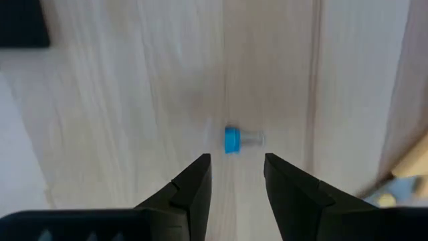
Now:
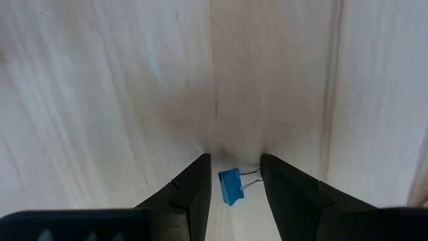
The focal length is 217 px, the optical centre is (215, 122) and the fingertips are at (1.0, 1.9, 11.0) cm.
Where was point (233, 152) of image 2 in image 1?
[238, 124]
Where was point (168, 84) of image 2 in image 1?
[189, 73]
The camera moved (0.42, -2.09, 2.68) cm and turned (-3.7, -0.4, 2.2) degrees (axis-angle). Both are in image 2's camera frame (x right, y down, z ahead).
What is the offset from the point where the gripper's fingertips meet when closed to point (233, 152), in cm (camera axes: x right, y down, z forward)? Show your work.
In image 1: (238, 124)
Lens distortion: small
Corrected for the turn = (238, 124) rotated by (3.7, 0.4, -2.2) degrees = (239, 109)
Shift in y = 109 - 152 = -43 px
Pixels from centre = 109 - 122 = -13 px
Depth = (focal length * move down - pixels from centre * move ahead) / shift = (217 * (-2.09) - (-13) * 2.68) / (-43) = (-453.53 - (-34.84)) / (-43) = -418.69 / (-43) = 9.7 cm
Right of the camera = (x - centre x) * depth / focal length = (233 - 215) * 9.7 / 217 = 0.8 cm
Down from the camera = (y - centre y) * depth / focal length = (152 - 122) * 9.7 / 217 = 1.3 cm
Offset = (right, down, depth) - fingertips = (0.8, 1.3, 9.7) - (1.0, 1.9, 11.0) = (-0.2, -0.6, -1.3) cm
Between the fingers? yes
